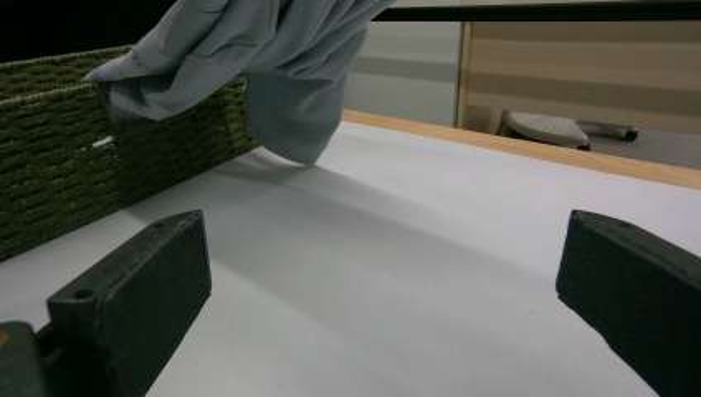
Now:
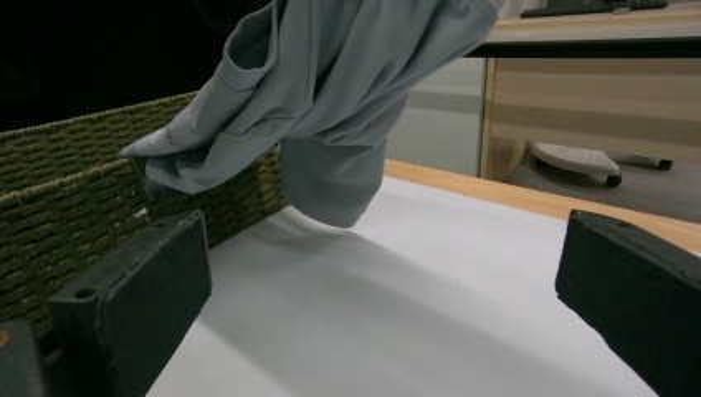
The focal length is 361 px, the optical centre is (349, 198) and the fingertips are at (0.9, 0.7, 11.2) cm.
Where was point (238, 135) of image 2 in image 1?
[205, 58]
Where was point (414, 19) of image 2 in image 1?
out of view
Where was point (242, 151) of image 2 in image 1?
[208, 75]
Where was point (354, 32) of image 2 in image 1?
out of view
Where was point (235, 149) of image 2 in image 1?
[202, 73]
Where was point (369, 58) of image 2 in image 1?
out of view
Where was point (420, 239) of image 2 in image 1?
[379, 170]
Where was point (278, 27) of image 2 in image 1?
out of view
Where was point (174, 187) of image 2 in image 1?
[140, 114]
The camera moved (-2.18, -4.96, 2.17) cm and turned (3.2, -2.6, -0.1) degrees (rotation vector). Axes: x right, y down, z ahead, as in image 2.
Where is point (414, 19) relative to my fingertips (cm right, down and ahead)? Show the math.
Same point in image 1: out of view, so can't triangulate
Estimated depth ≈ 18.9 cm
Right of the camera = (x − centre x) × depth ÷ focal length = (414 − 349) × 18.9 ÷ 361 = 3.4 cm
Down from the camera = (y − centre y) × depth ÷ focal length = (19 − 198) × 18.9 ÷ 361 = -9.4 cm
Offset = (right, down, depth) − fingertips = (3.4, -9.4, 18.9) − (0.9, 0.7, 11.2) = (2.5, -10.1, 7.7) cm
Between the fingers? no
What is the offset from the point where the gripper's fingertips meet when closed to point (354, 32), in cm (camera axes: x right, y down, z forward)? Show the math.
Same point in image 1: out of view, so can't triangulate
Estimated depth ≈ 19.2 cm
Right of the camera = (x − centre x) × depth ÷ focal length = (354 − 349) × 19.2 ÷ 361 = 0.3 cm
Down from the camera = (y − centre y) × depth ÷ focal length = (32 − 198) × 19.2 ÷ 361 = -8.8 cm
Offset = (right, down, depth) − fingertips = (0.3, -8.8, 19.2) − (0.9, 0.7, 11.2) = (-0.6, -9.5, 8.0) cm
Between the fingers? no
